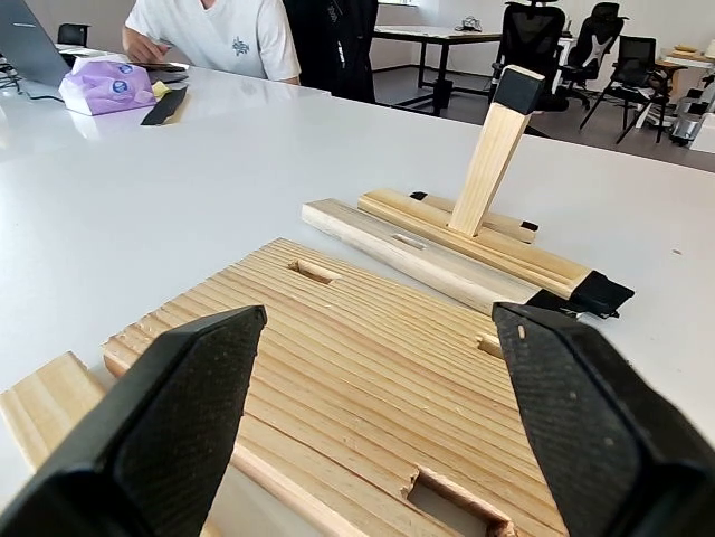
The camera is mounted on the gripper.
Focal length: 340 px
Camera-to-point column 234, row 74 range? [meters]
~0.916 metres.

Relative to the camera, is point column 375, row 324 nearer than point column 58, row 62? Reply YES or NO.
YES.

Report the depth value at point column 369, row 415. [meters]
~0.155 metres.

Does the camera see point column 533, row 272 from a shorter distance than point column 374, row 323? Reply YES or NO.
NO.

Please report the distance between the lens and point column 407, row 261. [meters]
~0.274 metres.

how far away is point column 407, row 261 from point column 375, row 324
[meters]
~0.089 metres.

